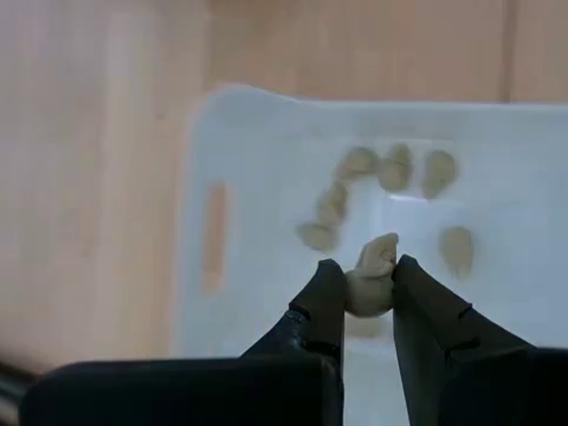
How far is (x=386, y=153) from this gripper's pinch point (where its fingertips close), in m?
0.119

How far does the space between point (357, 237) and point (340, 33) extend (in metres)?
0.119

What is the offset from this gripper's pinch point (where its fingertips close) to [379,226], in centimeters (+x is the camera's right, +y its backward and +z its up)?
(3.2, -10.2, 1.3)

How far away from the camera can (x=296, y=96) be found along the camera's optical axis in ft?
0.777

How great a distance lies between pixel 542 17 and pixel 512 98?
0.130 feet

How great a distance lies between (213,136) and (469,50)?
0.167 m

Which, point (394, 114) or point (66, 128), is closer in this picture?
point (394, 114)

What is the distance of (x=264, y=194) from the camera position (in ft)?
0.812

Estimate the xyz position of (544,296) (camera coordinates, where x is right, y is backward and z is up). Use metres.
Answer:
(0.126, -0.171, -0.040)

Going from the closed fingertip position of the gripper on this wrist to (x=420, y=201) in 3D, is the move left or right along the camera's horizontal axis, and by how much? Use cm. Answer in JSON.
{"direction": "right", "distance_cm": 5.2}

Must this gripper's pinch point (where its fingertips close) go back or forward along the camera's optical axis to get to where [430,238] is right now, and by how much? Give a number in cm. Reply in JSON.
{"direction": "forward", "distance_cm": 8.9}

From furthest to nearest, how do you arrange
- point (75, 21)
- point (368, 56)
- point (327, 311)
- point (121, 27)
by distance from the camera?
point (75, 21)
point (121, 27)
point (368, 56)
point (327, 311)

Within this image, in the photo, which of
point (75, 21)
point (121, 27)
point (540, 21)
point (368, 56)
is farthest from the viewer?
point (75, 21)

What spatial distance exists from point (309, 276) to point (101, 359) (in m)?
0.208

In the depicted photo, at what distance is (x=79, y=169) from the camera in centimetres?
33.9

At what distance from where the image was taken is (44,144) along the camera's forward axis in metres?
0.361

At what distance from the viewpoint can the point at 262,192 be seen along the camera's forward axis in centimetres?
24.9

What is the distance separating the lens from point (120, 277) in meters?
0.315

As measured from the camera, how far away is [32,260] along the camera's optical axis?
372mm

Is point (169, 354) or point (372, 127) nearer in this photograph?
point (372, 127)

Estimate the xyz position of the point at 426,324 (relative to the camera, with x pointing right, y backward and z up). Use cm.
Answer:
(2.6, -6.6, -2.0)

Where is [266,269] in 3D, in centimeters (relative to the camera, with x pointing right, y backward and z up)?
(-1.0, -24.3, -3.5)

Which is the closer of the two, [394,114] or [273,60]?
[394,114]

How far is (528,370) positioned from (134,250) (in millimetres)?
305

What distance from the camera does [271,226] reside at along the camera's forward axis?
0.245 meters

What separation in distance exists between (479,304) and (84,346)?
0.313 metres

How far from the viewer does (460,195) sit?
7.45 inches
